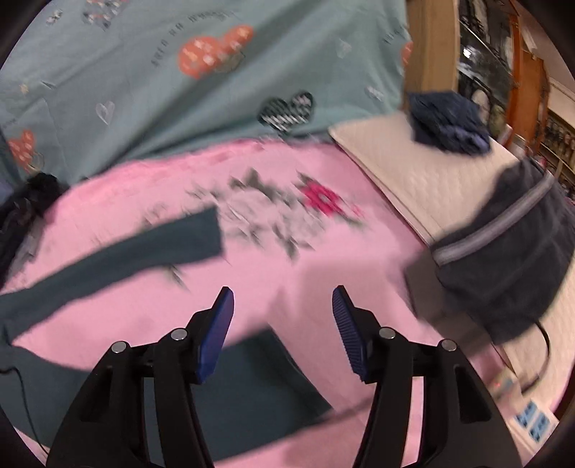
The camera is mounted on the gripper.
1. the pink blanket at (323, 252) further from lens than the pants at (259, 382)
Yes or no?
yes
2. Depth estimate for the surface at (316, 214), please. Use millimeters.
The camera is 319 millimeters from the surface at (316, 214).
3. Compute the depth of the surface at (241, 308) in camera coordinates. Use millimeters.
The camera is 213 millimeters from the surface at (241, 308).
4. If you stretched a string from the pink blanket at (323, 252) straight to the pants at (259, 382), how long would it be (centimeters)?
About 16.7 centimeters apart.
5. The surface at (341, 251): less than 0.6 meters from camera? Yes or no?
yes
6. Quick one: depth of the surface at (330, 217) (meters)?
It's roughly 0.318 meters from the lens.
